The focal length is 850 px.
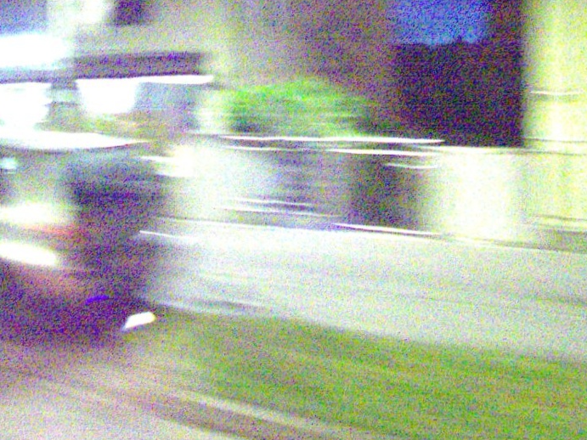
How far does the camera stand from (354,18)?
83.9 feet

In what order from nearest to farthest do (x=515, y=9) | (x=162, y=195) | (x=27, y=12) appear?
(x=162, y=195), (x=27, y=12), (x=515, y=9)

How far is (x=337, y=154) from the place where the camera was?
37.7ft

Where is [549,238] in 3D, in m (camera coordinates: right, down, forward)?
(2.81, 0.17, 10.28)

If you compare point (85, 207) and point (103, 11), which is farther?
point (103, 11)

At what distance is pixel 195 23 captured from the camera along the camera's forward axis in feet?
62.6

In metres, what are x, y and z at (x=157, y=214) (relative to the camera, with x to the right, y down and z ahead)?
(-1.05, -0.04, 6.51)

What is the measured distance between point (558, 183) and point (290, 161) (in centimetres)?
353

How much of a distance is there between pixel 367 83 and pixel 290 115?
15.0 metres

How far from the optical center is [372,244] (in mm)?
10434

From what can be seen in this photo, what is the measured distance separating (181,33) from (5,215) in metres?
14.2

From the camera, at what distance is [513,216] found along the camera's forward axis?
10460 millimetres

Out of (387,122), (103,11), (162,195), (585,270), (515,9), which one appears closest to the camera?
(162,195)

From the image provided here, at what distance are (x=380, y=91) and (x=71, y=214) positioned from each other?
74.3ft

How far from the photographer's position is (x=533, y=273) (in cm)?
876

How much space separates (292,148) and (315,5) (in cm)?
1243

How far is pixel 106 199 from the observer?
595 centimetres

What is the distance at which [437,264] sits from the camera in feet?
29.8

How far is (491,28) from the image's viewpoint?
47.5 m

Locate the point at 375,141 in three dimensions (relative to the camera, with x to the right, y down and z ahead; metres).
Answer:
(1.02, -1.01, 11.36)

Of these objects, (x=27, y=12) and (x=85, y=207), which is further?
(x=27, y=12)

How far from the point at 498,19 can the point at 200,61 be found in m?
31.9

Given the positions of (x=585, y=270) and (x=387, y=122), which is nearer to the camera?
(x=585, y=270)
